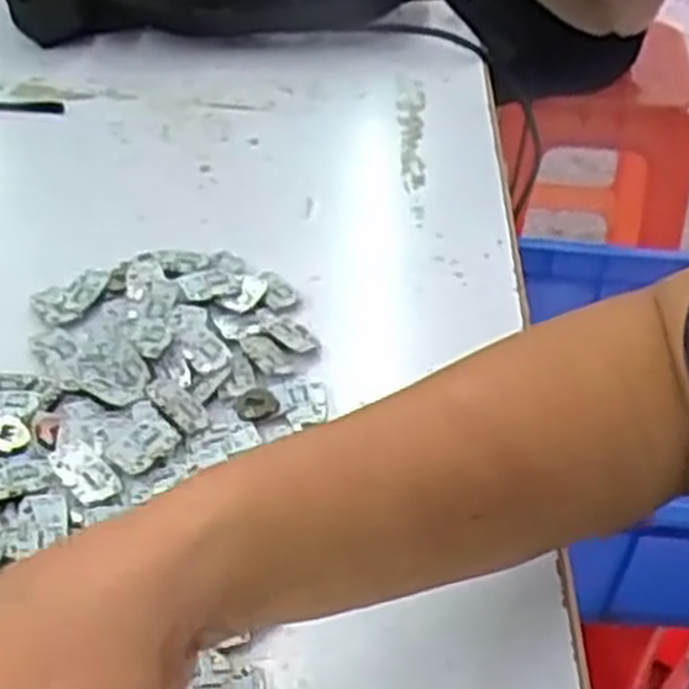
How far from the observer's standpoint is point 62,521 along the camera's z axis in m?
0.380

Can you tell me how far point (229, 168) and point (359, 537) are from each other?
1.204ft

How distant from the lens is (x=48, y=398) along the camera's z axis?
17.38 inches

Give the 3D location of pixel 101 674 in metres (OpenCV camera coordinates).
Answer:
(-0.055, 0.075, 0.217)

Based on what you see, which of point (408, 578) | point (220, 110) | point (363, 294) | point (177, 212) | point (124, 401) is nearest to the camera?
point (408, 578)

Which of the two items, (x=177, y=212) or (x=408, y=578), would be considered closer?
(x=408, y=578)

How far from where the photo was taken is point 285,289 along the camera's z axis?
50.7 cm

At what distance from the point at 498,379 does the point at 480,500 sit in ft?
0.144

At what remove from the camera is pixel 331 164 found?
0.602m

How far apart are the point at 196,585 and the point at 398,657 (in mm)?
140

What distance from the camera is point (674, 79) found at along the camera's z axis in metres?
1.448

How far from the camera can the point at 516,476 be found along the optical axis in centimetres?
29.7

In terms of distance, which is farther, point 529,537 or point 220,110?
point 220,110

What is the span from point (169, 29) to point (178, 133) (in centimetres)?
12.6

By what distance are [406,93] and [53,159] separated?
0.230 metres

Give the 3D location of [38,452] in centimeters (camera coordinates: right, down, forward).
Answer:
(-12.5, 4.5, 40.6)

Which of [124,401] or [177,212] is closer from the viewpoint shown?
[124,401]

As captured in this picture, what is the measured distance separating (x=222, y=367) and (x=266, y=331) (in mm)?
35

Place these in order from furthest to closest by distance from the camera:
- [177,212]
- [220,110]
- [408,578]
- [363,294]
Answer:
[220,110], [177,212], [363,294], [408,578]

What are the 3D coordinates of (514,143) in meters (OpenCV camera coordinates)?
(0.170, -0.196, 0.983)

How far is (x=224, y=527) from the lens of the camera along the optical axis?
0.801ft

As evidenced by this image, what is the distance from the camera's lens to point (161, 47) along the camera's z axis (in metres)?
0.710

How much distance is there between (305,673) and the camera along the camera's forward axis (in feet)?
1.139
